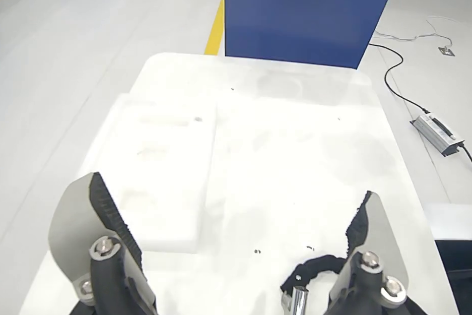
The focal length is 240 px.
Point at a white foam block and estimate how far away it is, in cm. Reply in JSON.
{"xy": [160, 162], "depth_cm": 40.4}
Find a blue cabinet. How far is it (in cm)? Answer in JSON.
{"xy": [307, 8], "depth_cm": 59.4}
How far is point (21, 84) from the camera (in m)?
1.461
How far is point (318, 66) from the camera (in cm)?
64.9
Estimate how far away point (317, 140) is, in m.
0.494
